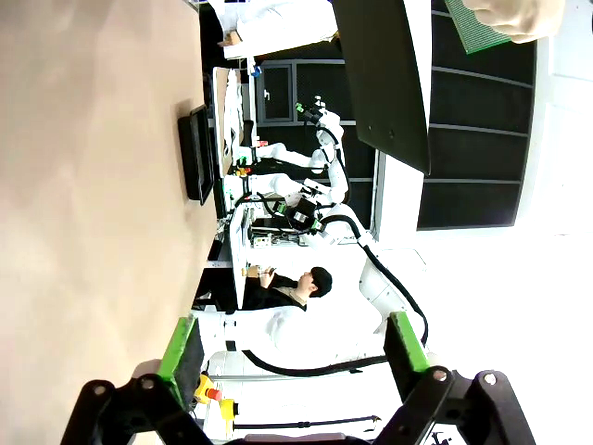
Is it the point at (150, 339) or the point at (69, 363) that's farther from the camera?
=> The point at (150, 339).
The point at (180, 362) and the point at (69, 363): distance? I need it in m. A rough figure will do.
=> 0.19 m.
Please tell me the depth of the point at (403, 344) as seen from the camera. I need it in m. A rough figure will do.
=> 0.11 m.
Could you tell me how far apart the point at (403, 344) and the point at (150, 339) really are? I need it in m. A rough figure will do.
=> 0.39 m.
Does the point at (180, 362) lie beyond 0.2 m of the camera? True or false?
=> False.
